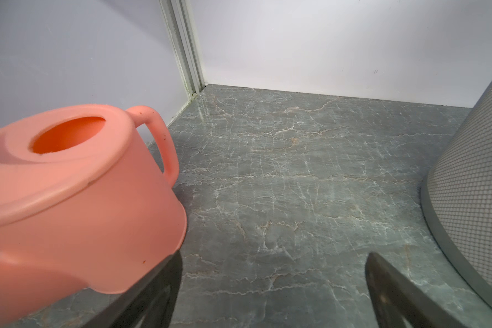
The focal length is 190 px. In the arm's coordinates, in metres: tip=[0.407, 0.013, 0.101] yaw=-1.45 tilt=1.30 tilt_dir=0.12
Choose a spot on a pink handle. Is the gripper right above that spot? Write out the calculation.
Pink handle: at (142, 114)
Where the gripper would land: (267, 311)
Gap right in the picture: about -0.110 m
Gap up in the picture: about 0.115 m
Picture right, in the arm's axes = (cos(yaw), sin(yaw)) = (cos(-1.45), sin(-1.45)) = (0.121, -0.993)
Picture up, in the arm's axes = (-sin(yaw), cos(yaw)) = (0.993, 0.121)
Move = gap right * picture right + gap up * picture up = -0.110 * (0.121, -0.993) + 0.115 * (0.993, 0.121) = (0.101, 0.123) m
Target = tip + move = (0.407, 0.013) + (0.101, 0.123) = (0.508, 0.136) m
Length of the move = sqrt(0.101^2 + 0.123^2) = 0.159 m
Lined up (within 0.02 m)? 0.159 >= 0.02, so no
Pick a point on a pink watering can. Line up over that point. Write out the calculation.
Pink watering can: at (93, 214)
Where the gripper would land: (267, 311)
Gap right in the picture: about -0.100 m
Gap up in the picture: about 0.025 m
Picture right, in the arm's axes = (cos(yaw), sin(yaw)) = (cos(-1.45), sin(-1.45)) = (0.121, -0.993)
Picture up, in the arm's axes = (-sin(yaw), cos(yaw)) = (0.993, 0.121)
Move = gap right * picture right + gap up * picture up = -0.100 * (0.121, -0.993) + 0.025 * (0.993, 0.121) = (0.013, 0.102) m
Target = tip + move = (0.407, 0.013) + (0.013, 0.102) = (0.420, 0.115) m
Length of the move = sqrt(0.013^2 + 0.102^2) = 0.103 m
Already lined up (within 0.02 m)? 0.103 >= 0.02, so no
